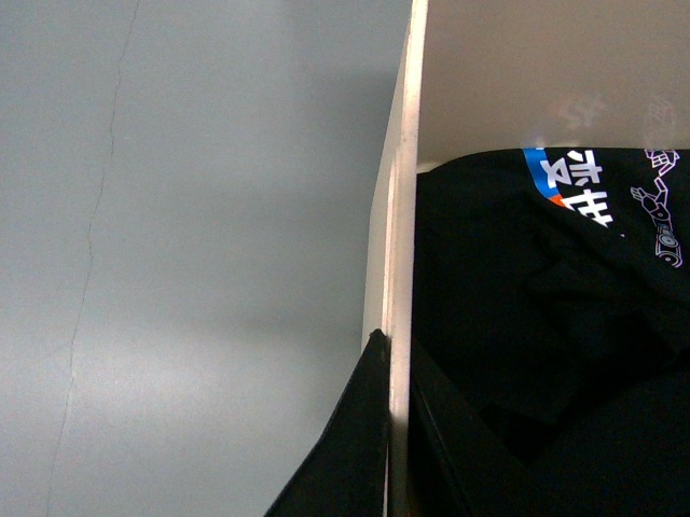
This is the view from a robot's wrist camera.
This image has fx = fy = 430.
<question>what is distance of the spot at pixel <591, 273> to the camera
Answer in centimeters.</question>
<answer>25.7</answer>
<question>I need to know which of the spot at pixel <60, 123> and the spot at pixel <340, 450> is farther from the camera.</question>
<answer>spot at pixel <60, 123></answer>
<question>The spot at pixel <588, 474> closer than 30 cm to the lens?</question>
<answer>Yes.</answer>
